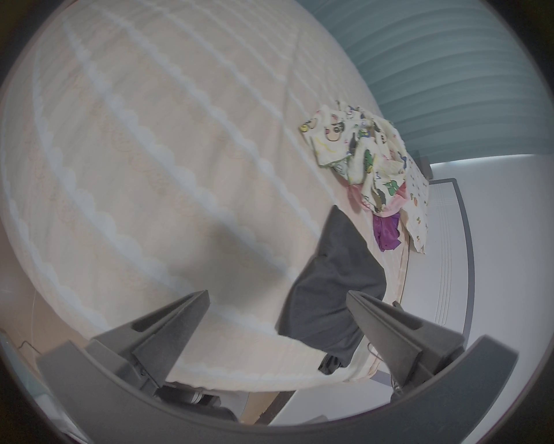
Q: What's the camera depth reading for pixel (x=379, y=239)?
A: Close to 39.7 cm.
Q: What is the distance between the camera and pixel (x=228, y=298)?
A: Its depth is about 14.0 cm.
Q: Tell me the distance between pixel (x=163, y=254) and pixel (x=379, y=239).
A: Close to 50.2 cm.
